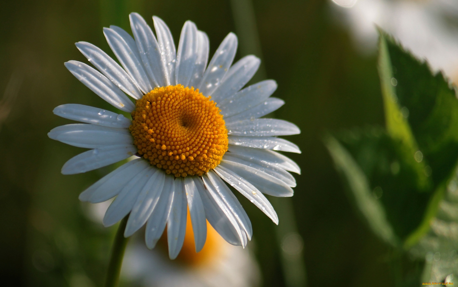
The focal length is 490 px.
how much farther is the green leaf at x=397, y=114 compared to the elongated white petal at x=91, y=135
No need to be exact.
3 centimetres

how much farther is pixel x=21, y=20 compared to the yellow disc floret at x=179, y=130
No need to be exact.
5 centimetres

how much farther is pixel x=401, y=177 compared to the daisy flower head at x=178, y=134
No need to be exact.
2 centimetres

Distance of pixel x=228, y=127 from the lens? No need to be exact.
10 centimetres

I need to know if pixel x=440, y=127 is closer than 20 centimetres to the camera. True or false?
True

